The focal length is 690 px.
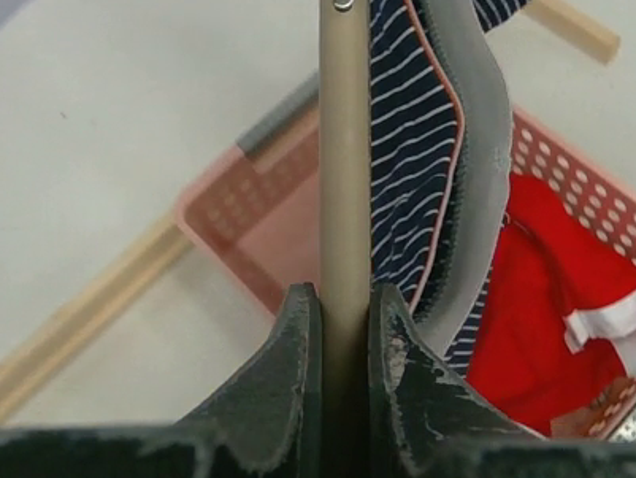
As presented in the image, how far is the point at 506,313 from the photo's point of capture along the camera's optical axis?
414mm

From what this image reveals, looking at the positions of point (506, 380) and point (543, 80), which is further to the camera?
point (543, 80)

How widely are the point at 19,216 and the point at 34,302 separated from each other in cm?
7.7

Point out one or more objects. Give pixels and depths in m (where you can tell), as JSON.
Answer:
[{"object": "boxers", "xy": [422, 143], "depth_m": 0.176}, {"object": "hanger bar", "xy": [343, 64]}]

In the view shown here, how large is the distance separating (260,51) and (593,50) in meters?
0.28

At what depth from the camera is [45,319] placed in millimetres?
529

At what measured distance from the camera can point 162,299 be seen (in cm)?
51.9

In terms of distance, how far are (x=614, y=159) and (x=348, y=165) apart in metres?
0.43

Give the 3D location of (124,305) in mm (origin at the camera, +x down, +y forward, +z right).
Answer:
(48, 516, -141)

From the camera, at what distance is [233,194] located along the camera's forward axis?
478 millimetres

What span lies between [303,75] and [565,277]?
286 mm

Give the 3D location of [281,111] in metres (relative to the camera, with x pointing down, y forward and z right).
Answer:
(-0.086, 0.465, -0.024)

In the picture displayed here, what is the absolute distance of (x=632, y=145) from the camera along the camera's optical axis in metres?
0.50

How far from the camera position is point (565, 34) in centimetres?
54.2

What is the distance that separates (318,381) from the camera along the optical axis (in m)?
0.09

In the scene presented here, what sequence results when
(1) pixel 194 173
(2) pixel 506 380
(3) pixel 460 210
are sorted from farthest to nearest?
(1) pixel 194 173 → (2) pixel 506 380 → (3) pixel 460 210

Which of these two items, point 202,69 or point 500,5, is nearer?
point 500,5

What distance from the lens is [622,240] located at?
1.413ft
